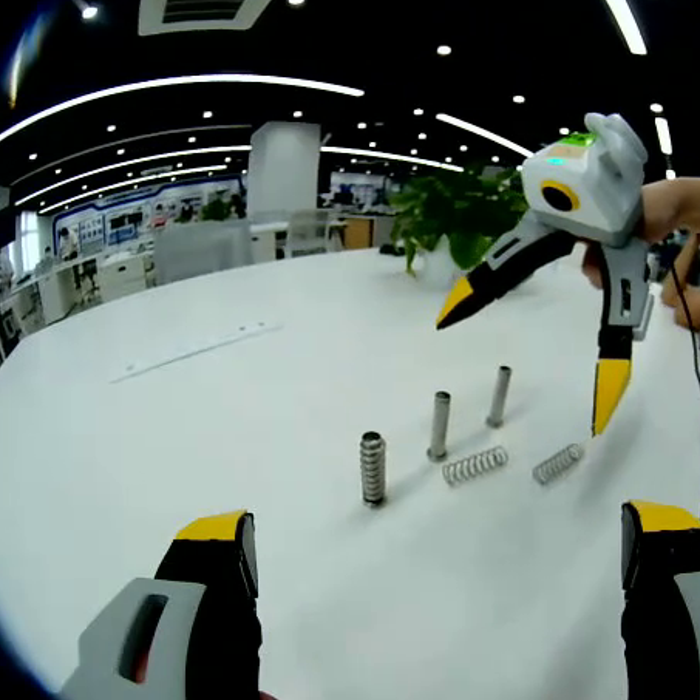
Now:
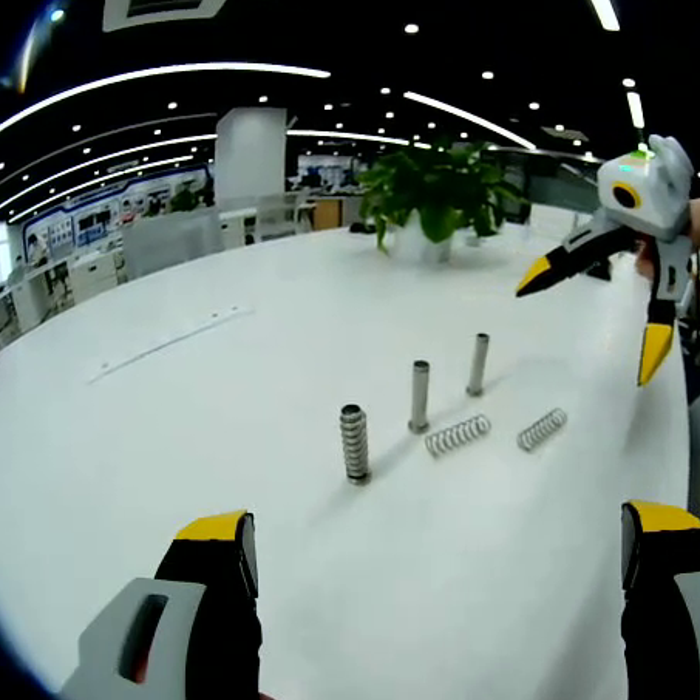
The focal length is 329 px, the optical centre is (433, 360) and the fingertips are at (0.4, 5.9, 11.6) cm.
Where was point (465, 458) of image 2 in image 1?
[481, 489]
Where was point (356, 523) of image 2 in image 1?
[370, 545]
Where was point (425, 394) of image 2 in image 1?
[445, 424]
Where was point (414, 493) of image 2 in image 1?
[430, 520]
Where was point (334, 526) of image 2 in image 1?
[348, 547]
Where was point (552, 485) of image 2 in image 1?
[567, 520]
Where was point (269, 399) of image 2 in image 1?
[291, 417]
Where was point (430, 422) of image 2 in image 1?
[448, 451]
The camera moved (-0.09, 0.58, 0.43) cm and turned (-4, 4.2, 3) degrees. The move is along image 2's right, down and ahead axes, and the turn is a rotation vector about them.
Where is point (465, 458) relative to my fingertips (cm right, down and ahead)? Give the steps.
In image 1: (481, 489)
Lens distortion: small
Without the rotation = (481, 489) rotated by (4, -4.2, -3) degrees = (462, 460)
Parallax in x = 462 − 465 = -3 px, too small to triangulate
Depth ≈ 23.5 cm
Right of the camera ≈ 2.4 cm
Down from the camera ≈ 7.3 cm
From the fingertips = (right, down, depth) − fingertips = (2.4, 7.3, 23.5) − (0.4, 5.9, 11.6) = (2.0, 1.4, 11.9) cm
Would the fingertips close on that exact spot? no
